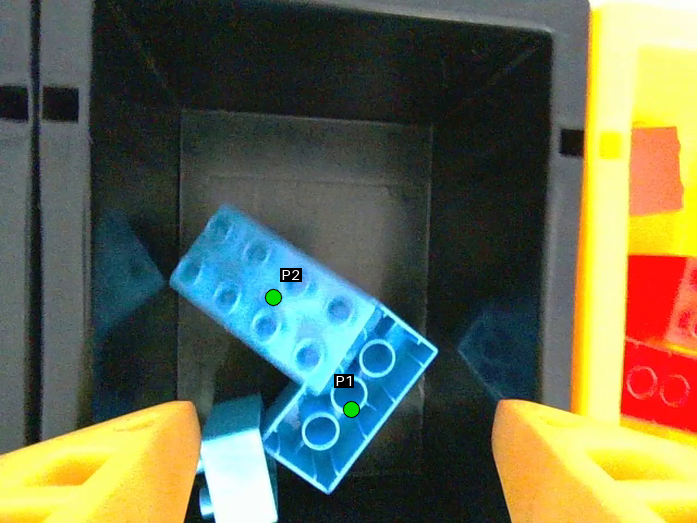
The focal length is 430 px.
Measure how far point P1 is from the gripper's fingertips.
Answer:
56mm
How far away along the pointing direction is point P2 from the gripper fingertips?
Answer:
48mm
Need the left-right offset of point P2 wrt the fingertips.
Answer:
Left: 22mm
